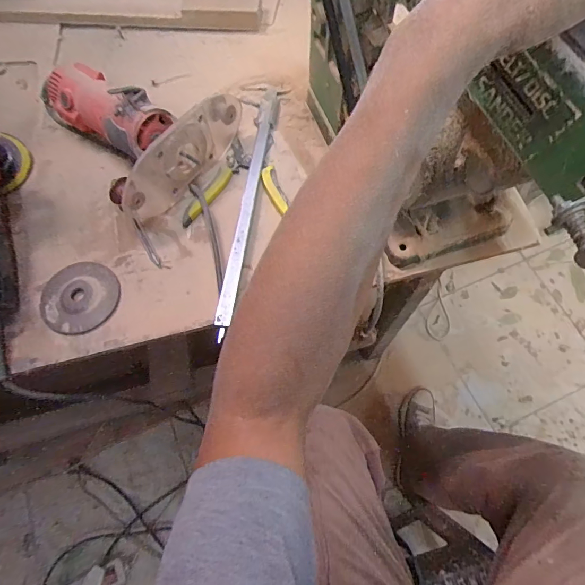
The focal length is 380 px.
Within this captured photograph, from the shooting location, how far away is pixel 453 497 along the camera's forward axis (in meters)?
0.759

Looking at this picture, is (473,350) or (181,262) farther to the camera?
(473,350)

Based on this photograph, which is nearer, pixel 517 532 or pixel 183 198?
pixel 183 198

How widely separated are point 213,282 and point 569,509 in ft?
1.895

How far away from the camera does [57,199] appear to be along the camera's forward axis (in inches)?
19.42

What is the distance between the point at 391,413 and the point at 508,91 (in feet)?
3.139

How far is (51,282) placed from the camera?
1.475 ft

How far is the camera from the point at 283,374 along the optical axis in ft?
0.725

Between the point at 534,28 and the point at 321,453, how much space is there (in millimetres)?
473

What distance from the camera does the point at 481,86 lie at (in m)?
0.264

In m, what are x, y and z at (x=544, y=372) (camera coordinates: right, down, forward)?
(0.729, 0.232, 1.109)

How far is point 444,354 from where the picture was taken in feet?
3.696

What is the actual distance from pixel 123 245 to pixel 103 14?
0.433m

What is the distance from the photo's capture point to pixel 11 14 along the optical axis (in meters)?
0.634

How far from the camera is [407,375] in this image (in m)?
1.102

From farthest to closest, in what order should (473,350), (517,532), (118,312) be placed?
(473,350), (517,532), (118,312)

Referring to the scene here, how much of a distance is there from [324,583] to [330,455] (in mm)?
136

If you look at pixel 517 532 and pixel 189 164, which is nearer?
pixel 189 164

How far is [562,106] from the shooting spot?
0.698 feet

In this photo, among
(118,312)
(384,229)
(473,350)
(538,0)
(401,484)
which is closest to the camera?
(538,0)

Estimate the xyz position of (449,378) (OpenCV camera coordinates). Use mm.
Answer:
(453, 247, 1106)

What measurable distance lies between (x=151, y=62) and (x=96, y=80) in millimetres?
141

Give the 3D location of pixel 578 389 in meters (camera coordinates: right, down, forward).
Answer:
(0.808, 0.275, 1.086)
